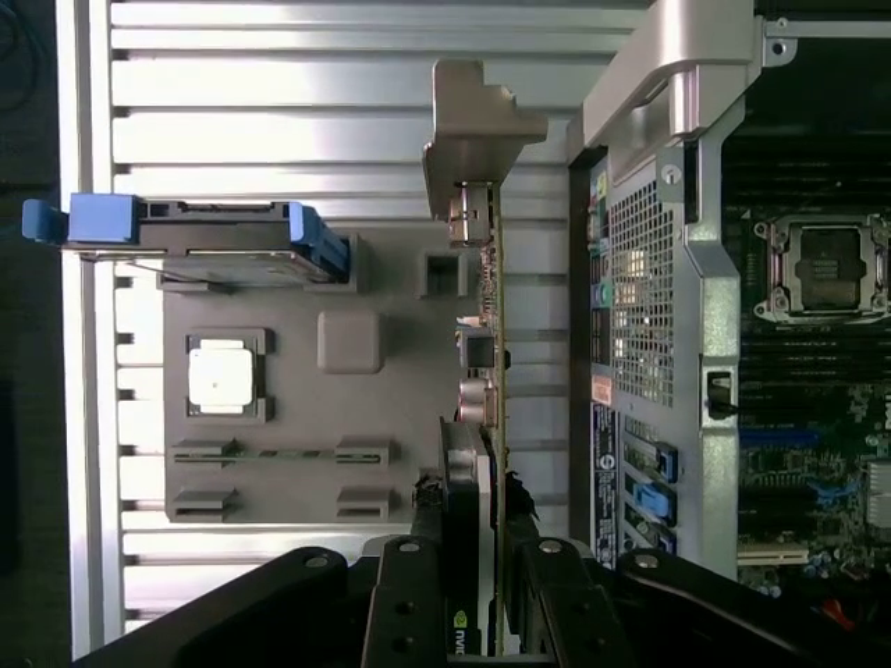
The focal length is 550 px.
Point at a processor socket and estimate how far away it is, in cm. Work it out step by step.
Pixel: (827, 260)
Opposite edges: (822, 215), (822, 323)
Size in pixels = 323 - 215 = 108 px
Physical size: about 7.6 cm
Distance = focal length * physical size / size in pixels = 550 * 7.6 / 108 = 38.7 cm
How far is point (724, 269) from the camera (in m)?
0.229
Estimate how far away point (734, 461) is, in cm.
22.9
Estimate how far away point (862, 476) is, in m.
0.384
